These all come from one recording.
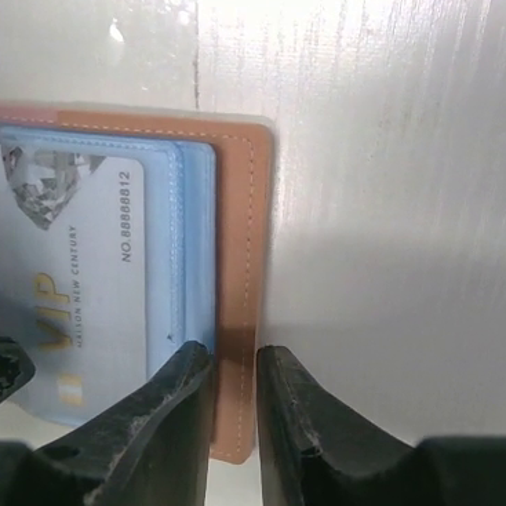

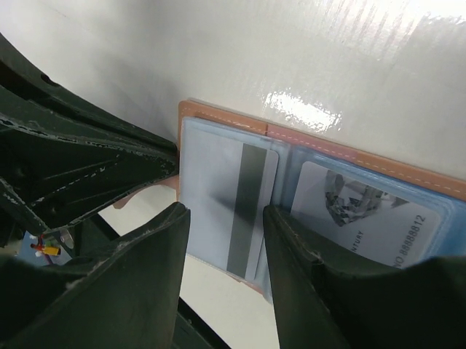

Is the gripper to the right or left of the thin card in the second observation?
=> left
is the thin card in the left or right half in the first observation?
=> left
